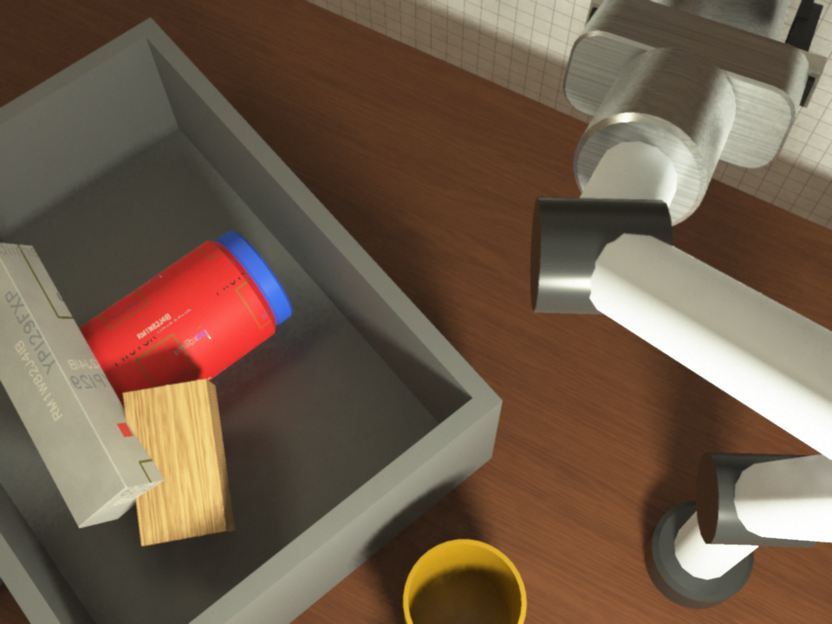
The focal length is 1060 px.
Input: Next: the block at (181, 462) or the surface at (367, 22), which is closer to the camera?
Output: block at (181, 462)
Input: Range to the jar at (189, 318) (centimeters)?
Output: 73.4
Input: What is the depth value of the surface at (80, 162) (centimeters)?
Output: 84.8
Input: What's the straight distance from the surface at (107, 375) over to the jar at (189, 318) (centimeters)?
Output: 6.7
Input: How far away does the surface at (126, 65) sit from the point where this was shot (centimeters)?
Output: 80.3
Input: Determine whether the surface at (695, 341) is located at a distance greater than 60 cm from the camera. Write 1 for yes and 0 for no.
Output: 0
Input: Say how far the surface at (367, 22) is from the block at (181, 462). I need it in centimeters.
Output: 59.8
